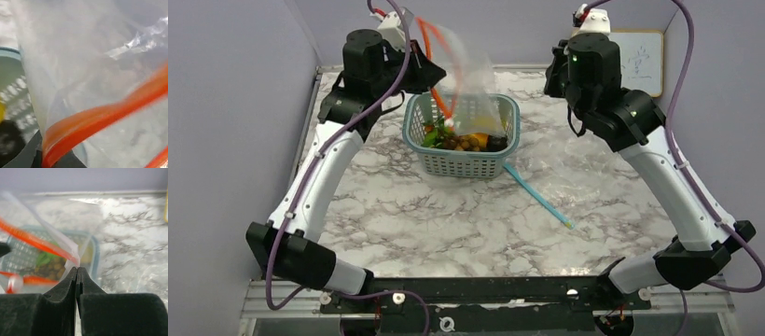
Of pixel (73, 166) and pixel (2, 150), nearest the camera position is pixel (73, 166).
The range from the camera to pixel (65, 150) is 4 in.
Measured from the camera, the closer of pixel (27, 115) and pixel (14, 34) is pixel (27, 115).
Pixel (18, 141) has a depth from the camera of 15 in.
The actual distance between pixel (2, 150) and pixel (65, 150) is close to 11 in.
